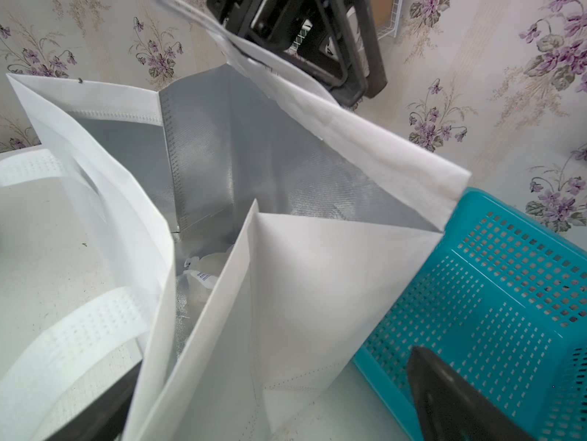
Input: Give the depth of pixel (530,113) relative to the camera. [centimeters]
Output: Approximately 38.6 cm.
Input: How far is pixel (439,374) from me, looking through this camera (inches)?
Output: 3.0 in or so.
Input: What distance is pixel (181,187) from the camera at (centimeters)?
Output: Pixel (181,187) sits about 24.7 cm away.
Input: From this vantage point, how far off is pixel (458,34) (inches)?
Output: Pixel (458,34) sits about 16.4 in away.
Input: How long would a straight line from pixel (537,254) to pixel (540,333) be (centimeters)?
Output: About 10.8 cm.
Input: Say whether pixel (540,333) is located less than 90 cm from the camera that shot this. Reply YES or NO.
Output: YES.
